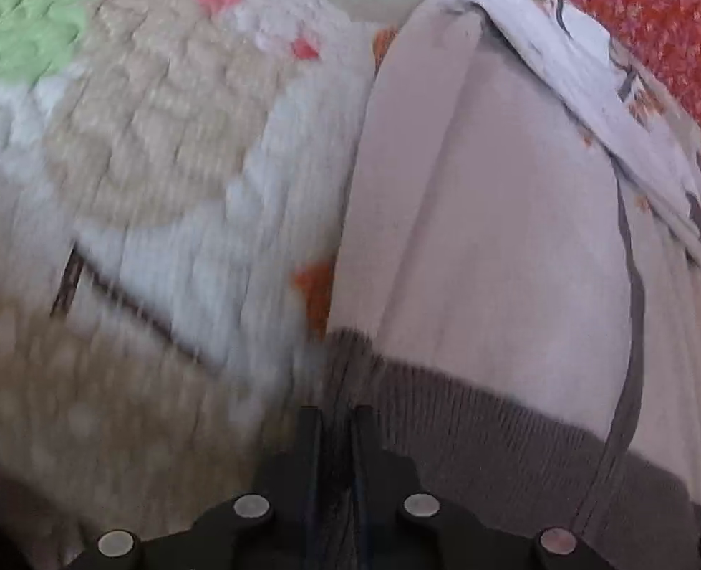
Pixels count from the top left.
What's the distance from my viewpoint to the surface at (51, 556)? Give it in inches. 3.9
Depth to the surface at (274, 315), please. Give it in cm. 15.5
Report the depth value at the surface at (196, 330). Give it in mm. 144
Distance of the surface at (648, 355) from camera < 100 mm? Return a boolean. False
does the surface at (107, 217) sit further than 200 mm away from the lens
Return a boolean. False
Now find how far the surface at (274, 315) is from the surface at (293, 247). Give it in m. 0.027
